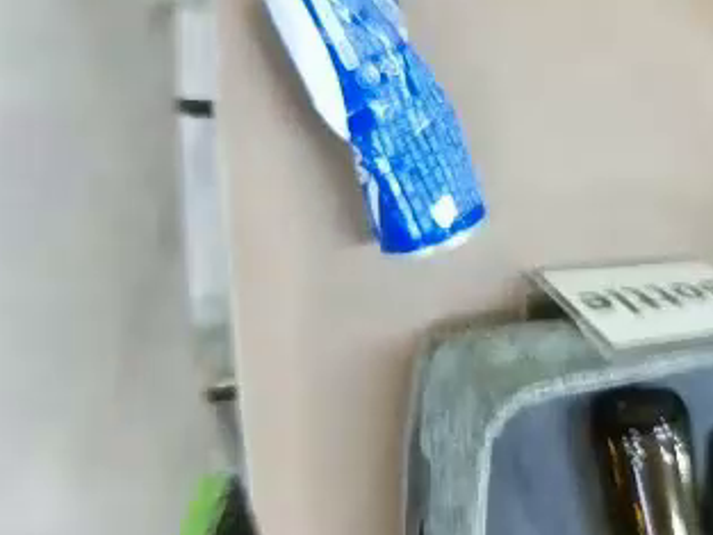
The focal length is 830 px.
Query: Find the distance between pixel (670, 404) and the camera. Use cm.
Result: 41.9 cm
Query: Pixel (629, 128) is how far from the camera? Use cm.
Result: 42.9 cm
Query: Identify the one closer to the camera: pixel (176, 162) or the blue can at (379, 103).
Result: the blue can at (379, 103)
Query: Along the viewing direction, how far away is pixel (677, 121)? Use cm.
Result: 43.9 cm
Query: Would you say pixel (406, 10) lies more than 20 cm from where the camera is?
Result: yes
